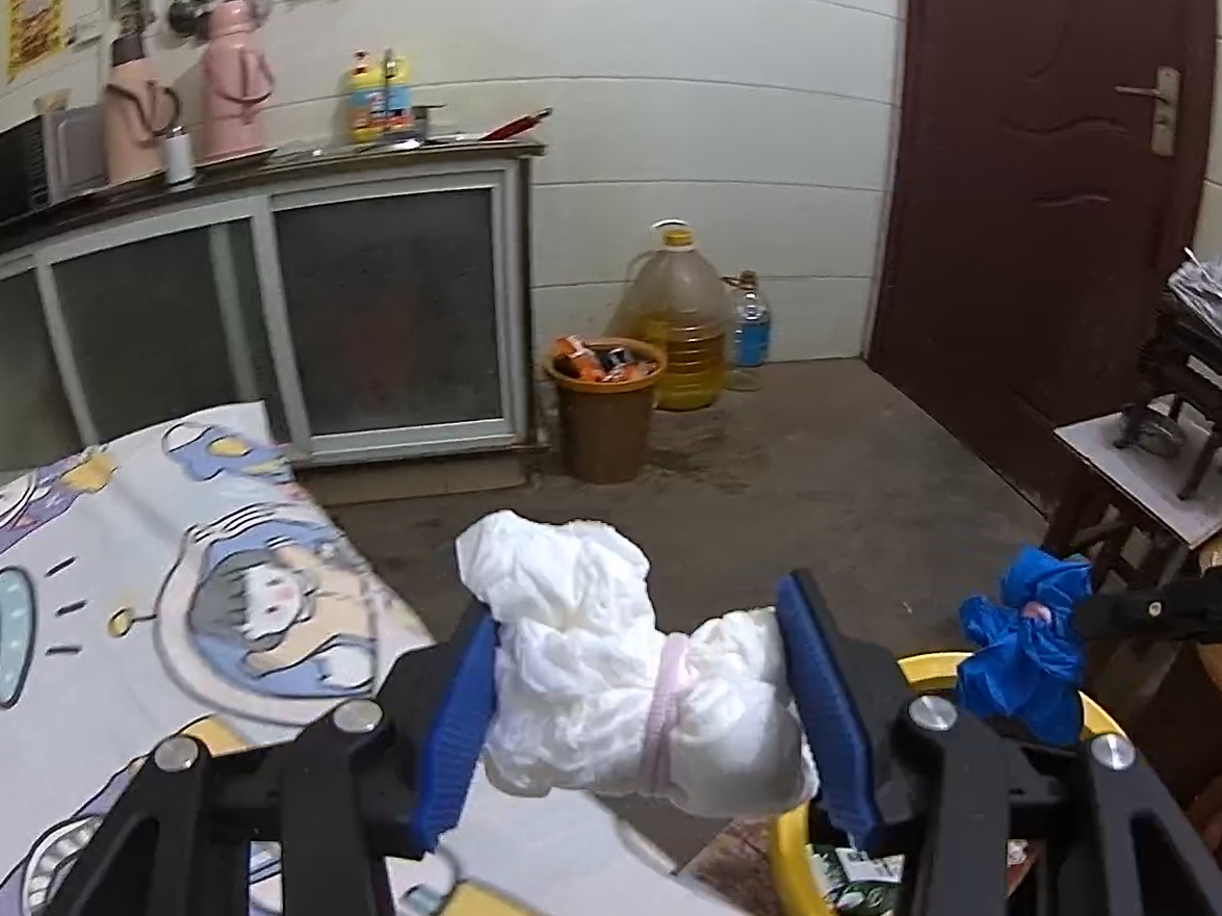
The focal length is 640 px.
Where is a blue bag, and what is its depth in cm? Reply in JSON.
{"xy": [1022, 652], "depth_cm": 21.5}
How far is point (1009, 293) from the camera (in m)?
1.428
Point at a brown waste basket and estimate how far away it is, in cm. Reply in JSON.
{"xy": [606, 410], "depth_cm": 136.8}
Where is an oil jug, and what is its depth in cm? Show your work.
Pixel: (680, 320)
Endpoints: (638, 262), (721, 393)
Size in the image = sqrt((721 - 638)^2 + (393 - 262)^2) = 155 px
True size: about 43.7 cm
Depth = focal length * true size / size in the image = 640 * 43.7 / 155 = 180.4 cm
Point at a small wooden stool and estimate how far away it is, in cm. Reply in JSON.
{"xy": [1153, 475], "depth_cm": 73.3}
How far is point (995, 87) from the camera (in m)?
1.300
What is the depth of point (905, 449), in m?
1.647
